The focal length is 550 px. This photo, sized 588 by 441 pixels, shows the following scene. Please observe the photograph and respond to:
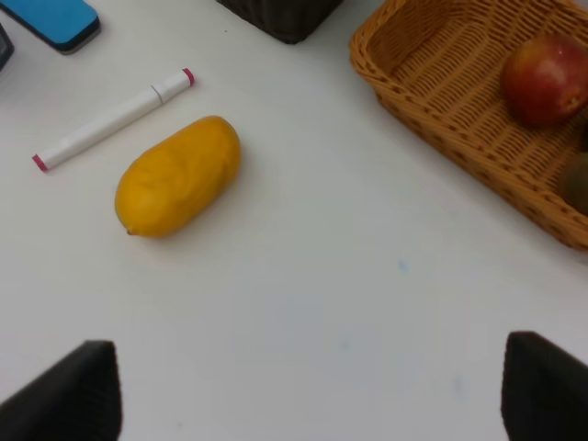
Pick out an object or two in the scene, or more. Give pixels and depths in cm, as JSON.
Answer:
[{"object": "mango", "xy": [177, 174], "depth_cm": 40.8}]

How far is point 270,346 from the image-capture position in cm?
42.5

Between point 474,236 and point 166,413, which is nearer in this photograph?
point 166,413

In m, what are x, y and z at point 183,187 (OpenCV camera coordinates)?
(-0.081, -0.027, 0.408)

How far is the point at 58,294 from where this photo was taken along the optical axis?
42.6cm

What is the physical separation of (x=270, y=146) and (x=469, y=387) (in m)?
0.26

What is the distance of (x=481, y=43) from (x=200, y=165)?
311 mm

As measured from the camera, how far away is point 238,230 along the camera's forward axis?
462mm

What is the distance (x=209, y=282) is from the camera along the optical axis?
1.446ft

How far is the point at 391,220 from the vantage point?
48.0 centimetres

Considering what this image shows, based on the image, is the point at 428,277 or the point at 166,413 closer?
the point at 166,413

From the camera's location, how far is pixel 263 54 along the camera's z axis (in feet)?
1.77

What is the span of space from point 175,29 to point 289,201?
21.2 cm

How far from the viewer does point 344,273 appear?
0.46m

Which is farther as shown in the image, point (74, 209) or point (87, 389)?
point (74, 209)

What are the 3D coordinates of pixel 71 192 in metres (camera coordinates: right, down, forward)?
(-0.184, -0.027, 0.461)

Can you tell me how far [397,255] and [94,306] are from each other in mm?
245

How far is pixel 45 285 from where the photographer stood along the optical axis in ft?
1.40
